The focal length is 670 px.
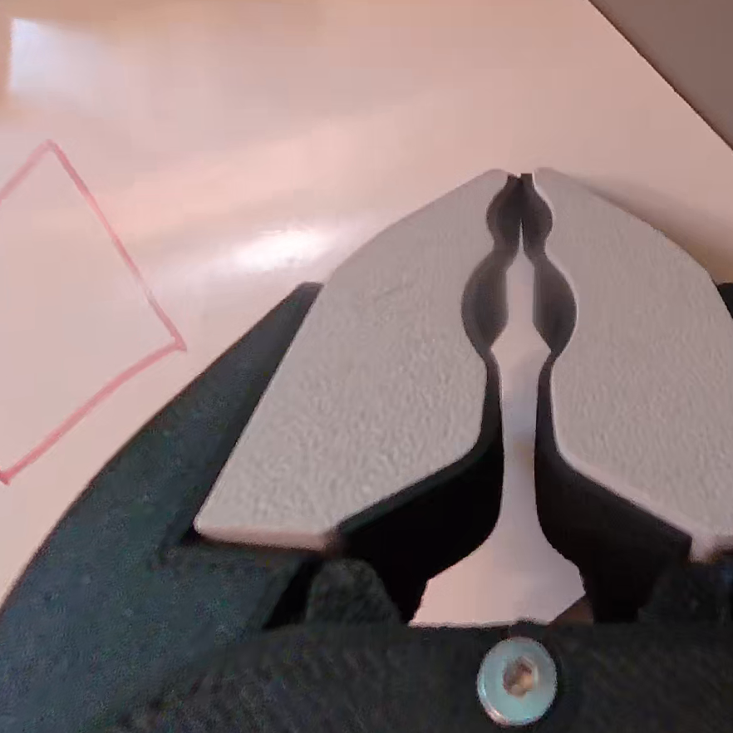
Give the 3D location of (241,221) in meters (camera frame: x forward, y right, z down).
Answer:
(0.171, -0.029, -0.037)

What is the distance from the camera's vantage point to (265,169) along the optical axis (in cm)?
16.6

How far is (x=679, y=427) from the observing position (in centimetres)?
7.2

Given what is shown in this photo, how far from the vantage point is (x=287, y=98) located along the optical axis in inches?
6.33

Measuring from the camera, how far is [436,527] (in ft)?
0.25

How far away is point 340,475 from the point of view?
0.07 metres

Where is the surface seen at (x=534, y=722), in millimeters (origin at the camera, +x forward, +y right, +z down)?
(53, 13, 25)

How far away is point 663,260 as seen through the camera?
9.3cm

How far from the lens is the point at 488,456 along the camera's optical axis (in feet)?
0.25

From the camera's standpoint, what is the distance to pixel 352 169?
0.16m

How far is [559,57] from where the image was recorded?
0.13 m
